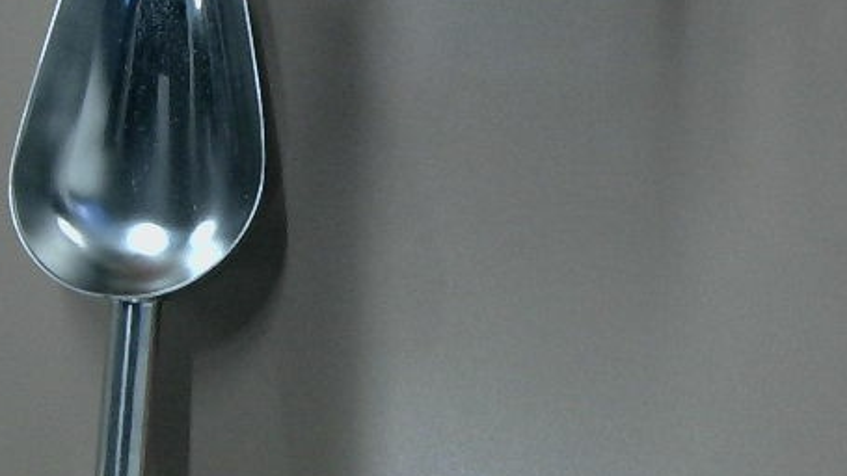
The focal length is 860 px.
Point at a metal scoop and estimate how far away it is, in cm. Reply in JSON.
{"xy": [136, 166], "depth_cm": 31.9}
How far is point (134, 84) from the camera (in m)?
0.324
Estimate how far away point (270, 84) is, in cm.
34.8
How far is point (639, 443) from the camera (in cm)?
32.8
